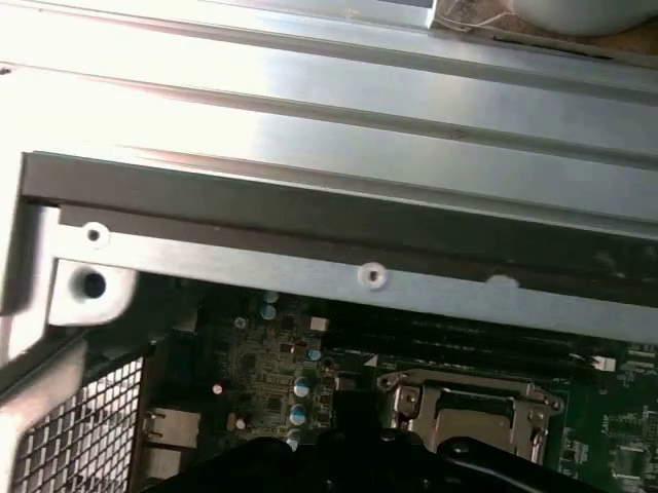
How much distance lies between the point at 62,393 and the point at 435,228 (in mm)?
86

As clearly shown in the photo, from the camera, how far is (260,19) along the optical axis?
0.805ft

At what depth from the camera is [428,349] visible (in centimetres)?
22.0

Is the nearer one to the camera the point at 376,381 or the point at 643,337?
the point at 643,337

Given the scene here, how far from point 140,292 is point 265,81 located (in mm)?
199

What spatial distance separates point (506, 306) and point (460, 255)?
1.2 cm

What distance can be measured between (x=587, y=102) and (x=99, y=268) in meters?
0.282

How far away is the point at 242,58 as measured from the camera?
0.799ft

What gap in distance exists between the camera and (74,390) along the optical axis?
0.088m

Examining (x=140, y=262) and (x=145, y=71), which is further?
(x=145, y=71)

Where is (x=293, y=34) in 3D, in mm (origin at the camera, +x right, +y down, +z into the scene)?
(-20, -131, 246)

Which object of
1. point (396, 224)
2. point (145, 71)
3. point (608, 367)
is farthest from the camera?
point (145, 71)

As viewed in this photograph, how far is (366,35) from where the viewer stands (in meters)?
0.246

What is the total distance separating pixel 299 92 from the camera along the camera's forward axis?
0.800 ft

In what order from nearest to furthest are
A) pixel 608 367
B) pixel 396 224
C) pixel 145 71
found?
pixel 396 224
pixel 608 367
pixel 145 71

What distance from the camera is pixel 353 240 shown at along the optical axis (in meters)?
0.072

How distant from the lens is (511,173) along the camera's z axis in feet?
0.807

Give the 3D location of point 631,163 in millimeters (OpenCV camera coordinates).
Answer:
(187, -54, 247)

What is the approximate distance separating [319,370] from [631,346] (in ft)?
0.565

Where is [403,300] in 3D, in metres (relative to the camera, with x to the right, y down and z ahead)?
(0.014, 0.009, 0.072)

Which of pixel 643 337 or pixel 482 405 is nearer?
pixel 643 337

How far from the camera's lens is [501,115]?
0.246 meters

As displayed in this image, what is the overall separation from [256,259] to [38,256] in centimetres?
4.0
